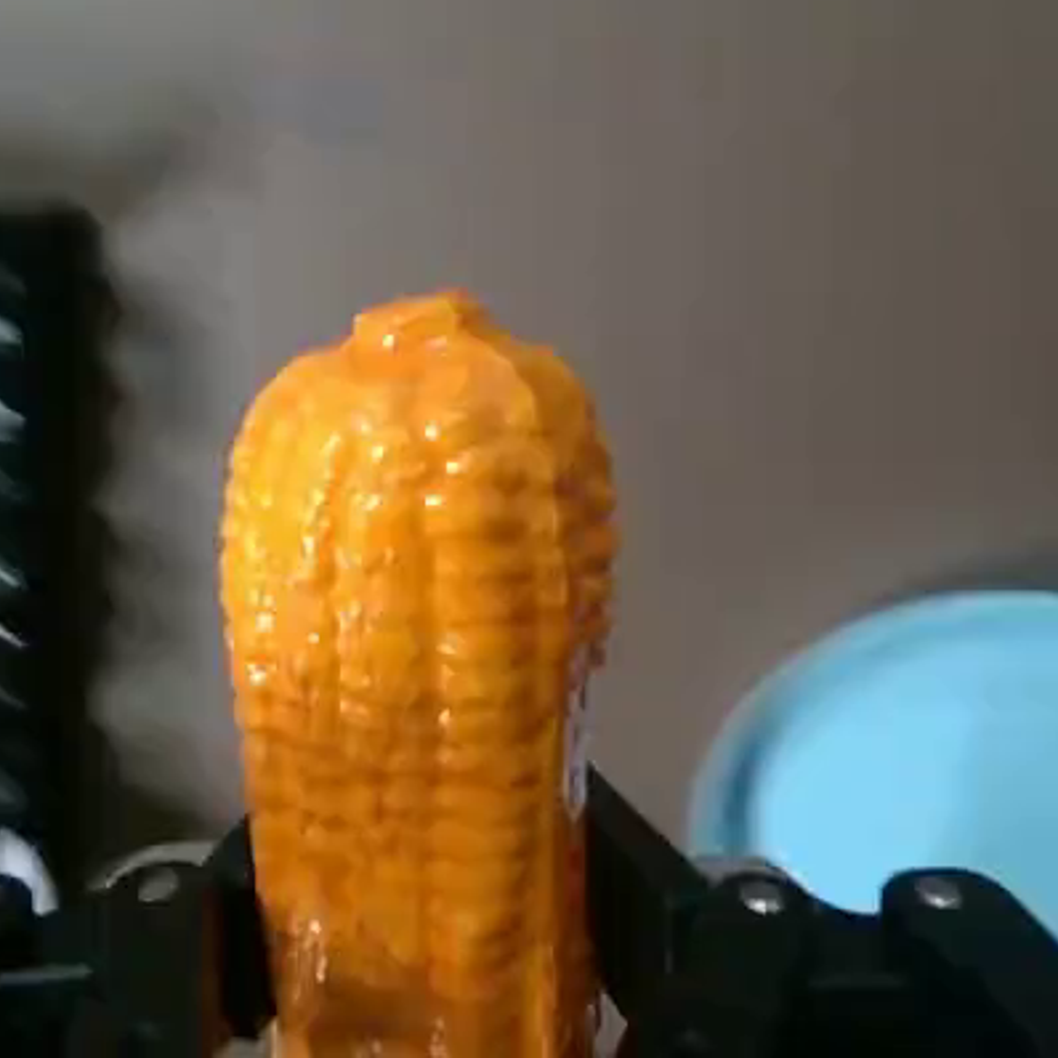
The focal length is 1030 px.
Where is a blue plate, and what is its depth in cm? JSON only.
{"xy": [1056, 745], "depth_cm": 31.3}
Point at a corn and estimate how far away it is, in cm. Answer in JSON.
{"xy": [418, 546], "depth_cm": 9.9}
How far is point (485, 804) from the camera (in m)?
0.103
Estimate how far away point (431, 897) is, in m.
0.104
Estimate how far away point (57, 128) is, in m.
0.311
